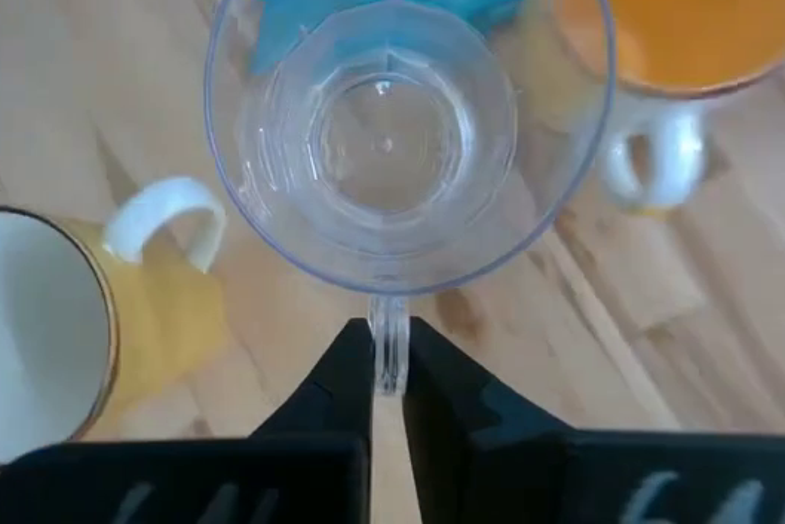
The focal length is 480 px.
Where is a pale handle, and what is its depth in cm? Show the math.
Position in the image: (675, 129)
Edges: (653, 120), (653, 211)
Size in the image = 211 - 120 = 91 px
Actual size ≈ 3.2 cm
Distance from the camera = focal length × actual size / size in the image = 480 × 3.2 / 91 = 16.9 cm
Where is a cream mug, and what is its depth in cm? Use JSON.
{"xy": [55, 310], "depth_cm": 17.9}
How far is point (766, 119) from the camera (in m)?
0.23
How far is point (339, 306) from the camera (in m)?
0.27
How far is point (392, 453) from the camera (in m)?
0.26
